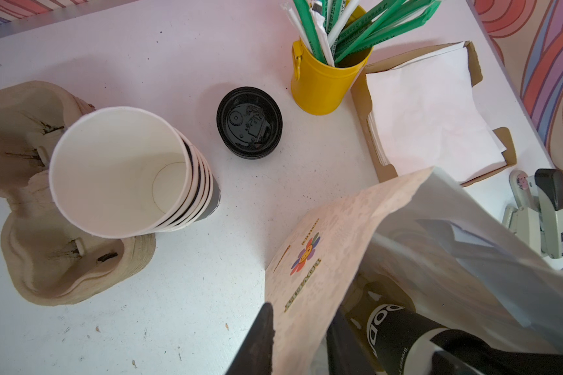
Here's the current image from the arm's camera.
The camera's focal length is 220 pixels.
Measured from the fingertips, the napkin box at (386, 172) is 29.8 cm away.
The forward distance from the fingertips along the gripper's pointing direction to the black lid at (248, 112) is 27.7 cm.
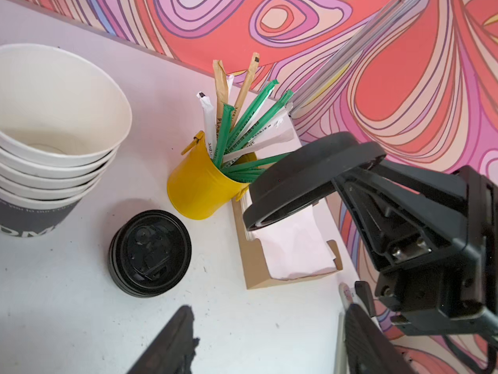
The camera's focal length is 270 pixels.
Measured from the fingertips, the black paper cup at (21, 217) is 24.4 cm away.
The forward distance from the fingertips along the gripper's pointing direction to the black lid at (150, 249) is 18.4 cm.
